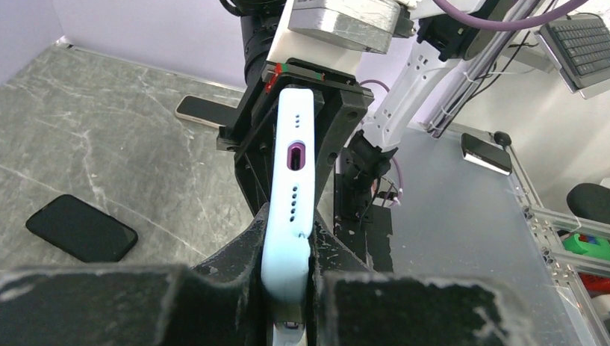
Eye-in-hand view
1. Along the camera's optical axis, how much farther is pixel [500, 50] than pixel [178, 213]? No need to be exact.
~15cm
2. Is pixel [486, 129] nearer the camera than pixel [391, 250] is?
no
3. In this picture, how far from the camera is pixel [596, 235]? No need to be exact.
~81cm
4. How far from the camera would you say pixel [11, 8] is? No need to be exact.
~64cm
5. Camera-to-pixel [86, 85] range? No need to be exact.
~71cm
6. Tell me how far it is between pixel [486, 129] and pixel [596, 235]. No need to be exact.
~44cm
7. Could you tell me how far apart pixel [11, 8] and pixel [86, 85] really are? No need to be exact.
~18cm
